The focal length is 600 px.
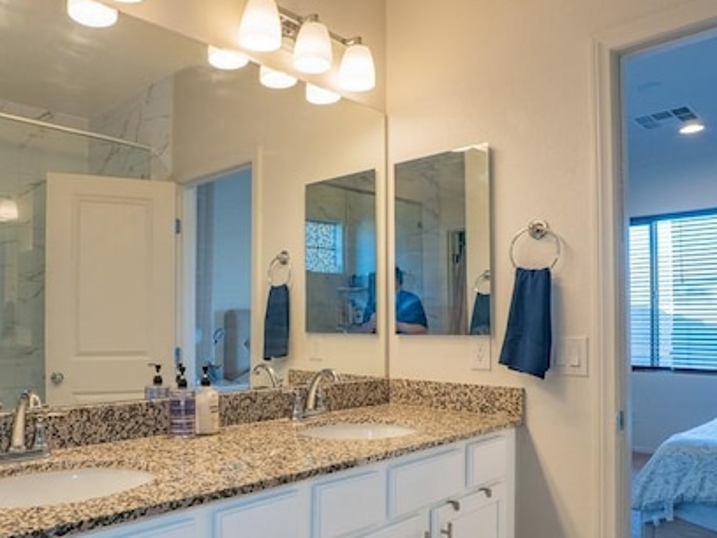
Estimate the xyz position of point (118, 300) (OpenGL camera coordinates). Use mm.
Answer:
(-683, -91, -1646)

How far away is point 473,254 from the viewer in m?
2.25

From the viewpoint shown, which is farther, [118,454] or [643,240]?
[643,240]

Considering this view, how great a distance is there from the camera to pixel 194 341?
5.96ft

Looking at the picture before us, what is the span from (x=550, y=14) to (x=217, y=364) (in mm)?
1612

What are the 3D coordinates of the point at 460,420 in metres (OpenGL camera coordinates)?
(0.34, -0.51, -2.01)

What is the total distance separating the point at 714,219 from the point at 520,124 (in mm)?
3918

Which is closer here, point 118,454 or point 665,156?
point 118,454

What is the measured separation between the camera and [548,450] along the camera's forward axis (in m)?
2.00

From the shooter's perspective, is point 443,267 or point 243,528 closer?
point 243,528

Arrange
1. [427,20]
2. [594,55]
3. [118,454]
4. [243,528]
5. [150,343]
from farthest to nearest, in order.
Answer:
1. [427,20]
2. [594,55]
3. [150,343]
4. [118,454]
5. [243,528]

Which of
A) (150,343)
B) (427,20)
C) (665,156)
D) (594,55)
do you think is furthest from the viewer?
(665,156)

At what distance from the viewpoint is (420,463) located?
5.34 ft

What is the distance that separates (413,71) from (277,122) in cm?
64

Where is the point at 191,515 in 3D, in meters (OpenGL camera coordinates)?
(-0.32, -0.47, -1.08)

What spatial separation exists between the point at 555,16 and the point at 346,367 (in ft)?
4.76

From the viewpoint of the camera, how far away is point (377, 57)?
101 inches

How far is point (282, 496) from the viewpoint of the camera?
1.26m

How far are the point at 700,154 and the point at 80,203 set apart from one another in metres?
5.17

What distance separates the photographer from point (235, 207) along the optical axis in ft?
6.65

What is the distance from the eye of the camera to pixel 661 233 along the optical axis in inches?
217

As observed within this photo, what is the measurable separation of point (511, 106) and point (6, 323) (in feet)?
5.75

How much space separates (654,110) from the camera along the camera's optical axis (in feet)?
13.8
